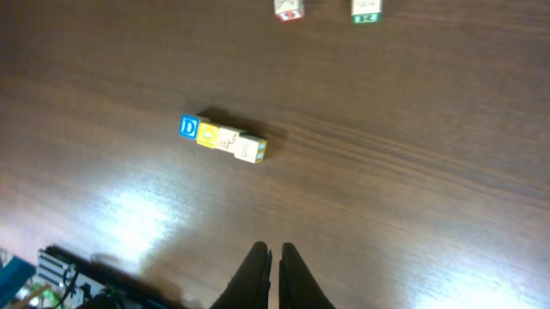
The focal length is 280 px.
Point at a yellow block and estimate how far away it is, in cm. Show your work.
Location: (209, 129)
Opposite edges: (205, 146), (210, 124)
Apparent size = √((210 − 205)² + (146 − 124)²) = 23 px
Actual size ≈ 3.1 cm
Depth = focal length × actual size / apparent size = 280 × 3.1 / 23 = 37.7 cm
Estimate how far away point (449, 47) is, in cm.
31.4
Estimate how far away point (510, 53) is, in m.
0.297
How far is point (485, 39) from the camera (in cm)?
30.3
